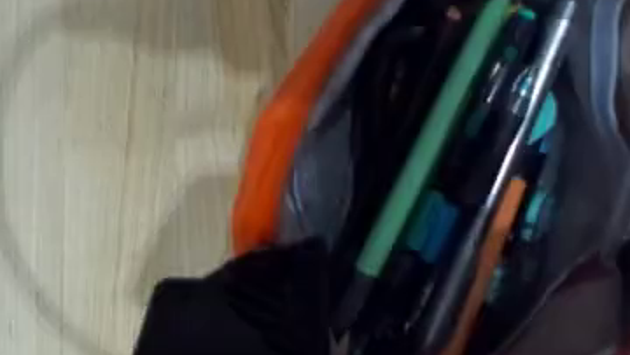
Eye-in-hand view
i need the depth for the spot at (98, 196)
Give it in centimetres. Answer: approximately 27.4 centimetres
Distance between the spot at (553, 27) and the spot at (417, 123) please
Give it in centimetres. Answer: approximately 5.8 centimetres
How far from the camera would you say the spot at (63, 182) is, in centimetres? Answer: approximately 27.4 centimetres
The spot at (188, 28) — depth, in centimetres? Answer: approximately 26.8 centimetres
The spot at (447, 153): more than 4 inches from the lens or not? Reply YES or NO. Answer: YES
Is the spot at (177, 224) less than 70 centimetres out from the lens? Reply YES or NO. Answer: YES
